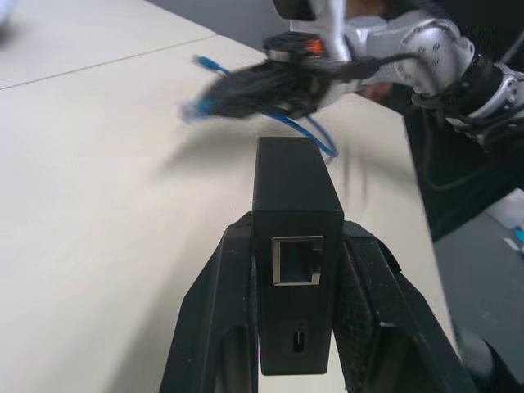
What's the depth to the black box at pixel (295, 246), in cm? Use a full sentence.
The camera sees the black box at pixel (295, 246) at a depth of 7.3 centimeters.
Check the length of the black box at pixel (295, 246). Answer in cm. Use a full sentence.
Lengthwise, the black box at pixel (295, 246) comes in at around 7.5 centimeters.
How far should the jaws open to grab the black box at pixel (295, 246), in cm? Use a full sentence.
The black box at pixel (295, 246) is roughly 1.9 centimeters across.
